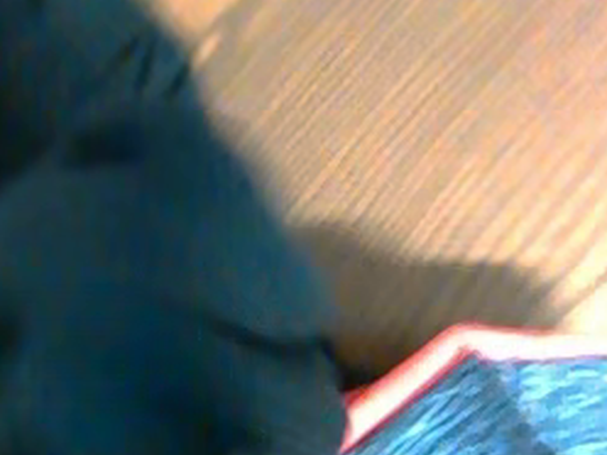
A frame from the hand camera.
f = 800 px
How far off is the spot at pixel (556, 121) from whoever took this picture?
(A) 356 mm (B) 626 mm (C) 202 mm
A
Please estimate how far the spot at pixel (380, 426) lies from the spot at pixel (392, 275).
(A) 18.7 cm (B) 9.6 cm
B
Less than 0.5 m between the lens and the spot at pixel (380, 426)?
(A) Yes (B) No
A
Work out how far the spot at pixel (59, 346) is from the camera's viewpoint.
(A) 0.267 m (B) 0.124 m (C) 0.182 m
C
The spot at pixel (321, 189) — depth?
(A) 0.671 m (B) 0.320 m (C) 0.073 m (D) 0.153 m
B
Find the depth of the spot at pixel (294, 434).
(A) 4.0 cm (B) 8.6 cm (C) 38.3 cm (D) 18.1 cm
D
